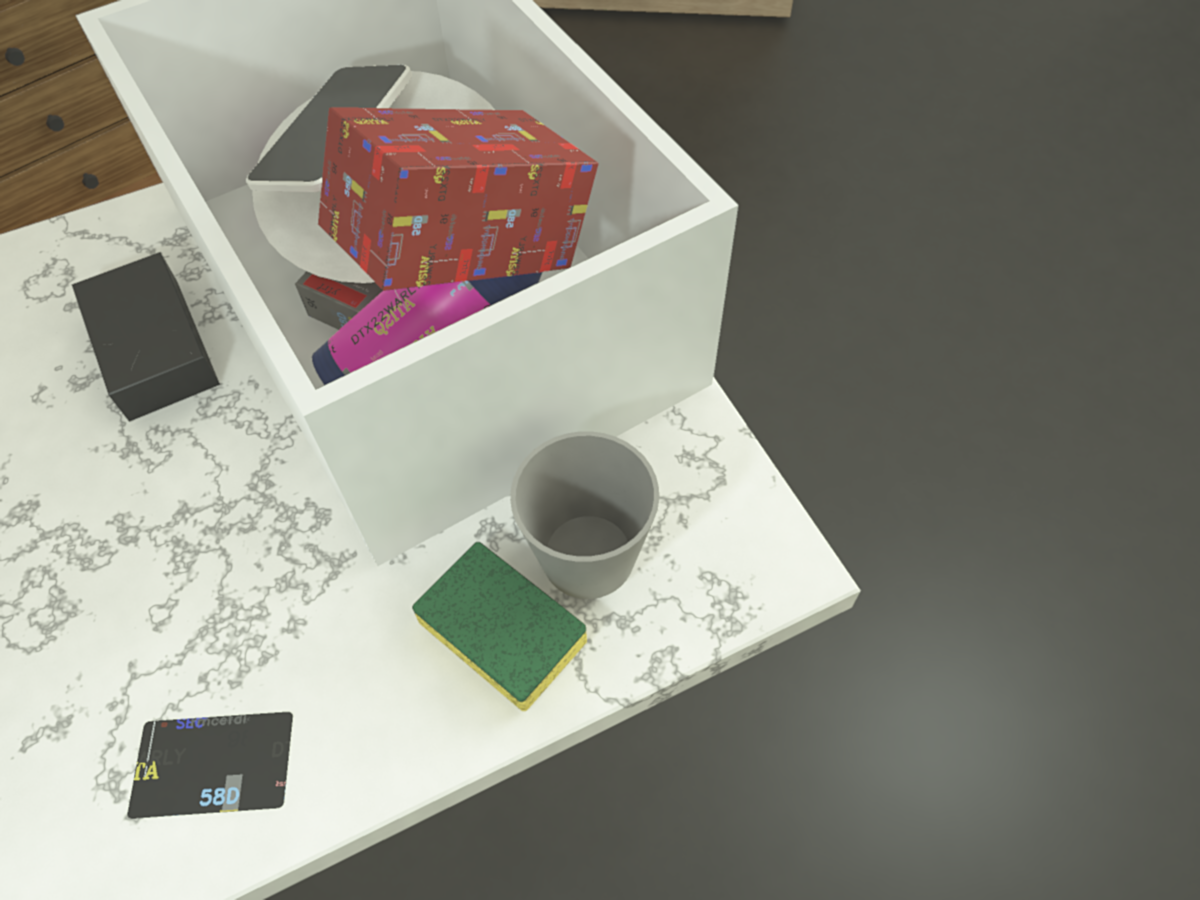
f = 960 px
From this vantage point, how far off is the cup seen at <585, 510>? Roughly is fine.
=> Maybe 61 centimetres.
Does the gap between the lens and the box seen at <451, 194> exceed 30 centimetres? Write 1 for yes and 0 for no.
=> 1
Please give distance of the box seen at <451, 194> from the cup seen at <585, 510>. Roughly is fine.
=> Around 22 centimetres.
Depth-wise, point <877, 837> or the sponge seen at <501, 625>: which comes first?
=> Closer: the sponge seen at <501, 625>
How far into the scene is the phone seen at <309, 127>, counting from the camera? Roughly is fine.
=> It's roughly 68 centimetres from the lens.
